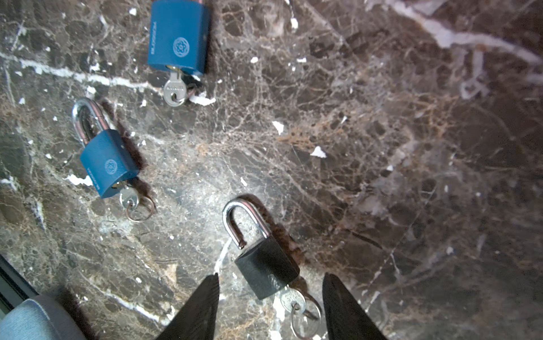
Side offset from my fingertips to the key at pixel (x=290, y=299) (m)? 0.016 m to the right, more or less.
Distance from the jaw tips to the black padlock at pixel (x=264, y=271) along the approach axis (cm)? The black padlock at pixel (x=264, y=271) is 1.7 cm ahead.
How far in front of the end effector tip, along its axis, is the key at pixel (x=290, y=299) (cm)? Close to 1.6 cm.
